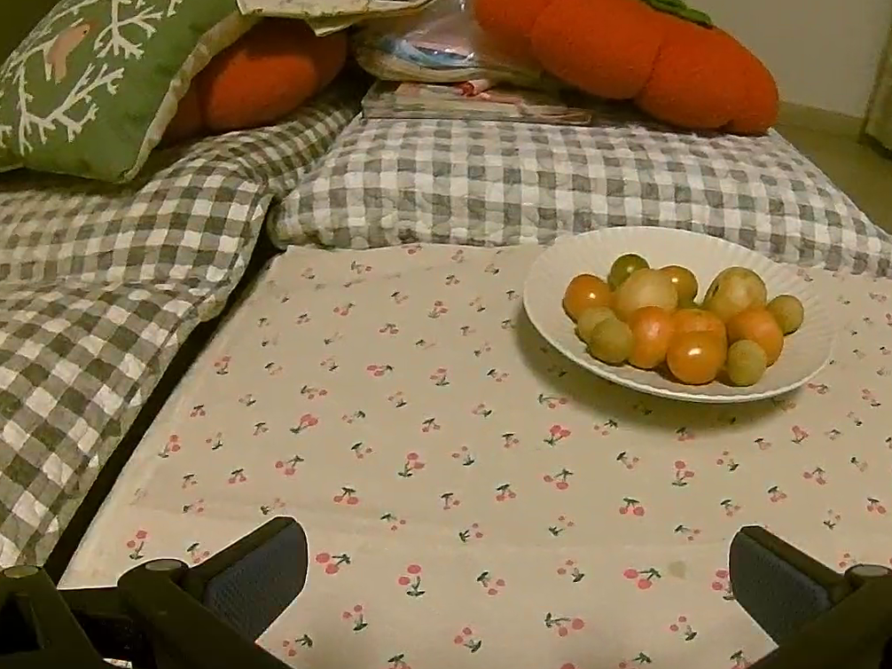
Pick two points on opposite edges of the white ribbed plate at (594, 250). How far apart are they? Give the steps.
Physical span ~ 20.7 cm
Opposite edges: (527, 276), (831, 352)
Span in pixels = sqrt((831 - 527)**2 + (352 - 276)**2) = 313 px
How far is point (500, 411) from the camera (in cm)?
40.0
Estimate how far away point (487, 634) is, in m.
0.281
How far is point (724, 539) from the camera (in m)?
0.327
